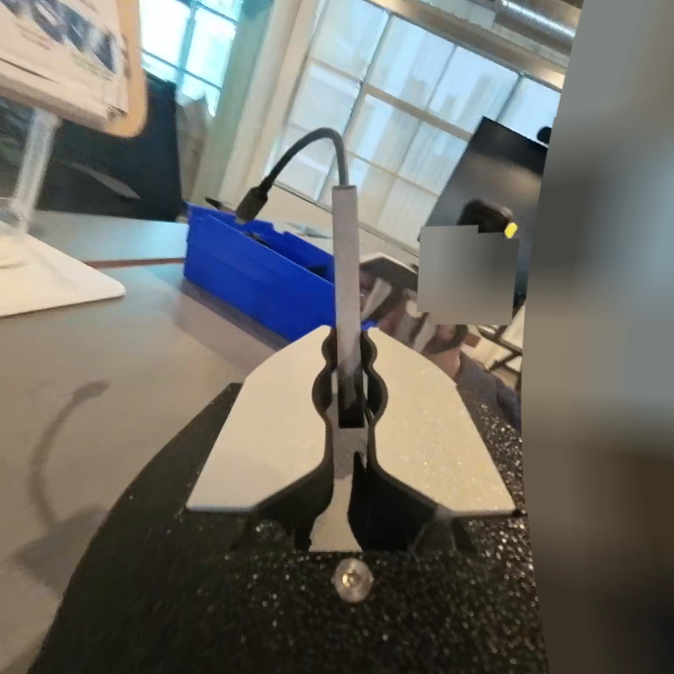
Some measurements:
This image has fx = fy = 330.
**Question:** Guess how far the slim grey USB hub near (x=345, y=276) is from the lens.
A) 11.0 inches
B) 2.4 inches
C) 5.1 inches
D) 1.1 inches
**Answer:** C

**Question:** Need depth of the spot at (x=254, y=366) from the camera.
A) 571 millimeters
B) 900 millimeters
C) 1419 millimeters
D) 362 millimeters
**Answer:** D

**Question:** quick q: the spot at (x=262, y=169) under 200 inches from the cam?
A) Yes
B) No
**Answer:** A

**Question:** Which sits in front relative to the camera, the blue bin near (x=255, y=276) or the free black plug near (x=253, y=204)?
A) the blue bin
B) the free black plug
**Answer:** B

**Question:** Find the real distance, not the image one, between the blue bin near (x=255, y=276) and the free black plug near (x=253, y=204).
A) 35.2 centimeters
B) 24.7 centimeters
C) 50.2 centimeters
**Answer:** B

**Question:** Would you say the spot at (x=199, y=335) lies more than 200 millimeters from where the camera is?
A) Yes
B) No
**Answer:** A

